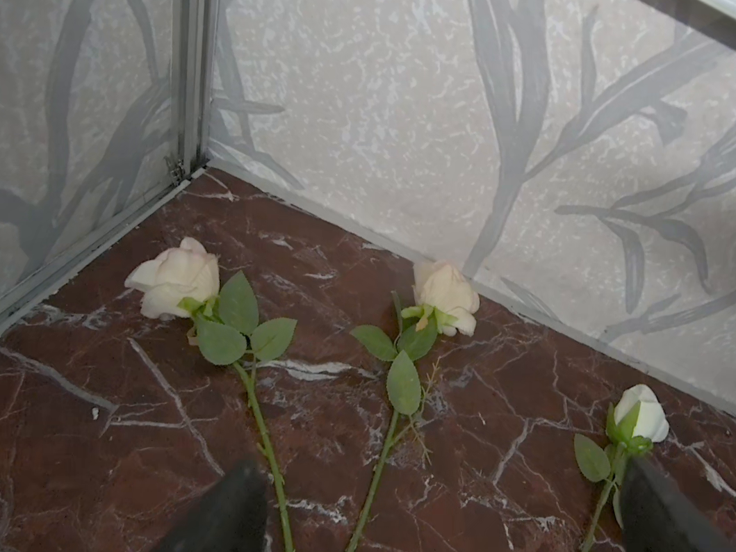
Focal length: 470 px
Operator: Let me know the depth of the spot at (x=584, y=261). Use cm. Round it. Answer in JSON.
Robot: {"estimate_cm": 55}
Operator: Let me know the depth of the spot at (x=612, y=270). Use cm. Round it. Answer in JSON.
Robot: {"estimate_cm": 55}
Operator: Let me know the depth of the spot at (x=404, y=103). Use cm. Round it. Answer in JSON.
Robot: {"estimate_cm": 51}
